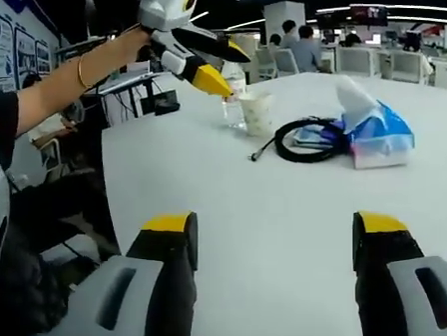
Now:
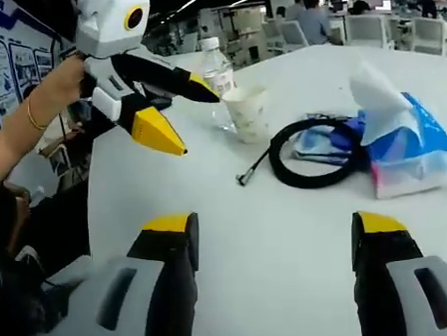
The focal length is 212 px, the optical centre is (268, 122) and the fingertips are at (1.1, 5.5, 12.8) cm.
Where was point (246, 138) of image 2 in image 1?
[254, 131]
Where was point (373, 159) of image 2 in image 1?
[352, 141]
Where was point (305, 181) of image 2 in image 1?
[302, 157]
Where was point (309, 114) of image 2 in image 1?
[304, 117]
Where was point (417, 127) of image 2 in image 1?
[383, 117]
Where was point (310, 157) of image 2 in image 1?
[306, 144]
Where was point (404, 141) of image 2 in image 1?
[373, 126]
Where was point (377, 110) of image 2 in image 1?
[355, 110]
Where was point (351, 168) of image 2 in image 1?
[337, 151]
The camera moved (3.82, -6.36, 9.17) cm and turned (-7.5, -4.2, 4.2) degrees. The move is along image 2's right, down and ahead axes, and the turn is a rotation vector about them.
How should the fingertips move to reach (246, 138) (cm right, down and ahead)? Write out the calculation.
Same point in image 1: (254, 131)
Lens distortion: small
Corrected for the turn = (254, 131) rotated by (7.5, 4.2, -4.2) degrees = (269, 104)
Shift in y = 104 - 138 = -34 px
Pixels from centre = 104 - 122 = -18 px
Depth = (focal length * move down - pixels from centre * move ahead) / shift = (212 * (-6.36) - (-18) * 9.17) / (-34) = (-1348.32 - (-165.06)) / (-34) = -1183.26 / (-34) = 34.8 cm
Right of the camera = (x - centre x) * depth / focal length = (246 - 268) * 34.8 / 212 = -3.6 cm
Down from the camera = (y - centre y) * depth / focal length = (138 - 122) * 34.8 / 212 = 2.6 cm
Offset = (right, down, depth) - fingertips = (-3.6, 2.6, 34.8) - (1.1, 5.5, 12.8) = (-4.7, -2.9, 22.0) cm
Between the fingers? no
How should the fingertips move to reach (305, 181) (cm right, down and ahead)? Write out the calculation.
Same point in image 1: (302, 157)
Lens distortion: small
Corrected for the turn = (302, 157) rotated by (7.5, 4.2, -4.2) degrees = (319, 126)
Shift in y = 126 - 181 = -55 px
Pixels from centre = 126 - 122 = 4 px
Depth = (focal length * move down - pixels from centre * move ahead) / shift = (212 * (-6.36) - 4 * 9.17) / (-55) = (-1348.32 - 36.68) / (-55) = -1385 / (-55) = 25.2 cm
Right of the camera ~ 4.7 cm
Down from the camera ~ 7.4 cm
Offset = (right, down, depth) - fingertips = (4.7, 7.4, 25.2) - (1.1, 5.5, 12.8) = (3.6, 1.9, 12.4) cm
Between the fingers? no
